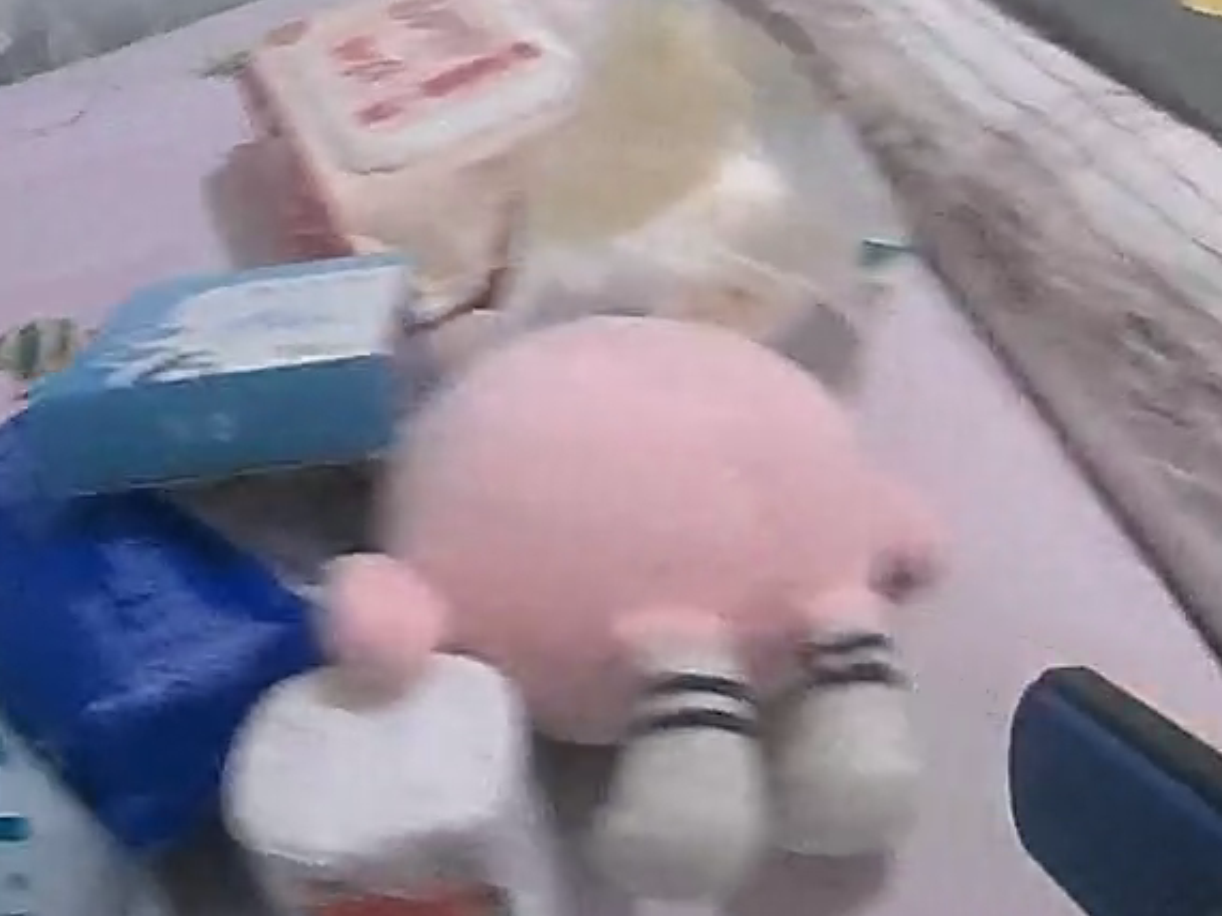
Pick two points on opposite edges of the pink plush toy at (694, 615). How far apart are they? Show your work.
Physical span: about 11.1 cm
Edges: (427, 407), (915, 787)
Apparent span = sqrt((915 - 427)^2 + (787 - 407)^2) = 619 px
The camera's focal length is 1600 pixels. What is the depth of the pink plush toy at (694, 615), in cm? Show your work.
Distance = focal length * physical span / apparent span = 1600 * 11.1 / 619 = 28.7 cm
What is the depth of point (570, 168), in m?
0.352
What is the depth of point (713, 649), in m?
0.256
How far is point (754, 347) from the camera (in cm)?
30.4
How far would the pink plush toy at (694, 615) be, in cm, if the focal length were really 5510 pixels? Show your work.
Distance = focal length * physical span / apparent span = 5510 * 11.1 / 619 = 98.8 cm
